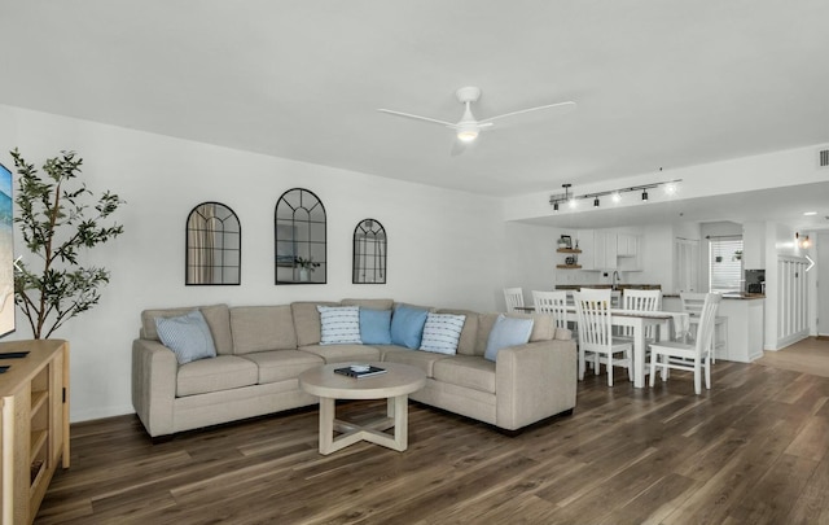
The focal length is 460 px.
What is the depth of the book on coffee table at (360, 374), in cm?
335.3
